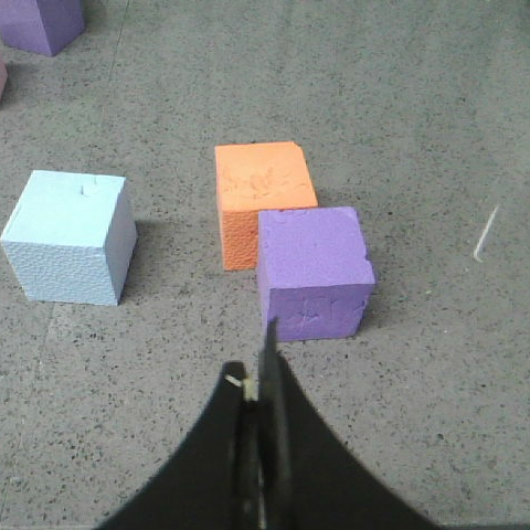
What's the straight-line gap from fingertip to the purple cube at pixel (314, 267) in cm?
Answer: 19.2cm
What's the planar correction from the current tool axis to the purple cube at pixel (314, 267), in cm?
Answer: 3.4cm to the right / 4.4cm down
